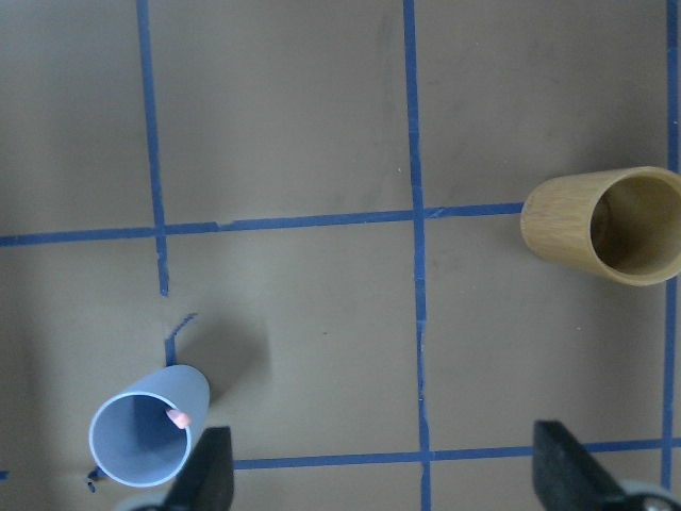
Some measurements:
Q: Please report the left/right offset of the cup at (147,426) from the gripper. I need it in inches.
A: Left: 7.4 inches
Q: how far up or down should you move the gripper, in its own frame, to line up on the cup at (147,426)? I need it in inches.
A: Down: 5.0 inches
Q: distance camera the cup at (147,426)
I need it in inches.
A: ~17.5 inches
